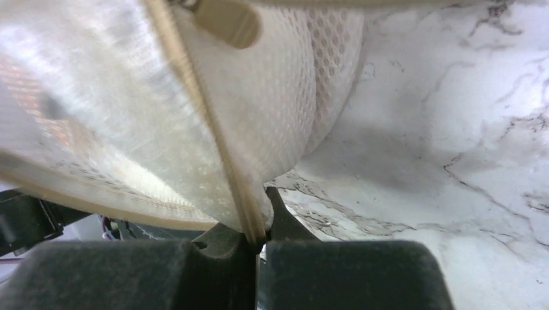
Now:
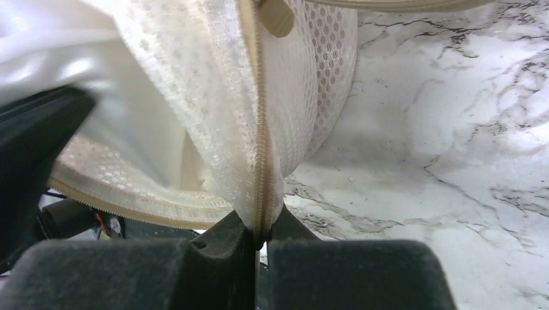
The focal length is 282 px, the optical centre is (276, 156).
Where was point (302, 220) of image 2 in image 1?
[303, 218]
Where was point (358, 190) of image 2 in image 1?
[366, 189]
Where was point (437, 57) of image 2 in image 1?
[468, 34]
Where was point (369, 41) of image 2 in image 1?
[383, 16]
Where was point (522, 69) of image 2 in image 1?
out of view
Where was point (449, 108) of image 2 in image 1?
[479, 98]
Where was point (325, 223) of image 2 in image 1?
[328, 222]
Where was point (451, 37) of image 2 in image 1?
[488, 9]
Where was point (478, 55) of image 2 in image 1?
[522, 31]
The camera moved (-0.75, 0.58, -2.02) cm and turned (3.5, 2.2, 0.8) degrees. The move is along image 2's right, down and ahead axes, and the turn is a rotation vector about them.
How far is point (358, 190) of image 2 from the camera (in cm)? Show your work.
Match in image 1: (366, 189)
Lens distortion: small
With the camera's turn undone = (366, 189) rotated by (-3.5, -2.2, -0.8) degrees = (356, 205)
Shift in y = 205 - 190 = 15 px
Pixels from centre = 205 - 156 = 49 px
Depth = (focal length × move down - pixels from centre × move ahead) / shift = (282 × 0.58 - 49 × (-2.02)) / 15 = (163.56 - (-98.98)) / 15 = 262.54 / 15 = 17.5 cm
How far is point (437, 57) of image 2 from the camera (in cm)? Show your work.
Match in image 1: (468, 34)
Lens distortion: small
With the camera's turn undone = (468, 34) rotated by (-3.5, -2.2, -0.8) degrees = (447, 54)
Shift in x = 447 - 437 = 10 px
Pixels from centre = 447 - 276 = 171 px
Depth = (focal length × move right - pixels from centre × move ahead) / shift = (282 × (-0.75) - 171 × (-2.02)) / 10 = (-211.5 - (-345.42)) / 10 = 133.92 / 10 = 13.4 cm
